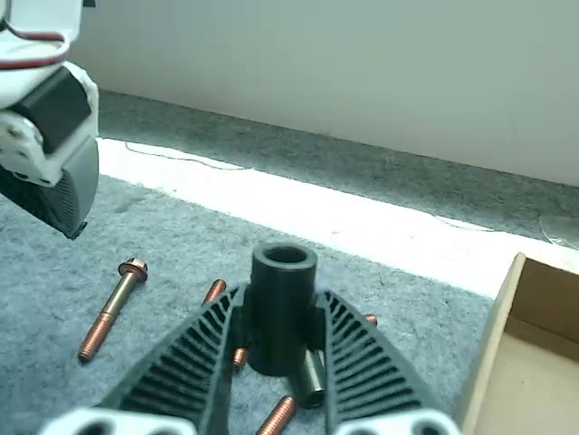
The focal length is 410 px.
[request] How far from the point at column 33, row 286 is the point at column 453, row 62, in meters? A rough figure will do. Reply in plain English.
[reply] Going straight from the point at column 453, row 62 to the point at column 33, row 286 covers 0.41 m.
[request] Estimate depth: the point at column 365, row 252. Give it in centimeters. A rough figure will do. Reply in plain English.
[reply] Seen from the camera, the point at column 365, row 252 lies at a depth of 32 cm.
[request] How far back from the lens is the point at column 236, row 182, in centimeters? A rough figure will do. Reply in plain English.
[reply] The point at column 236, row 182 has a depth from the camera of 41 cm.
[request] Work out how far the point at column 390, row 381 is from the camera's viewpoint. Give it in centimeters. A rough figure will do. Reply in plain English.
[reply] The point at column 390, row 381 has a depth from the camera of 8 cm.
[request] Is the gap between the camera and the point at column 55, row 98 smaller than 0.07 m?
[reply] No.
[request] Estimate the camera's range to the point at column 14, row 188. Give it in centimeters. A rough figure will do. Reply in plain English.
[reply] The point at column 14, row 188 appears at a camera distance of 20 cm.
